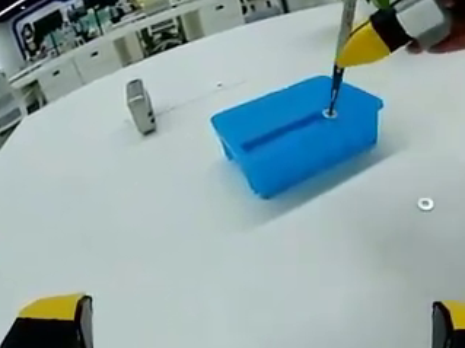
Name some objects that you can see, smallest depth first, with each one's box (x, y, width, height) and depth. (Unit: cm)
blue plastic bin: [211, 76, 172, 122]; 38.0 cm
white cabinet: [36, 58, 47, 45]; 215.9 cm
white cabinet: [73, 39, 49, 44]; 223.2 cm

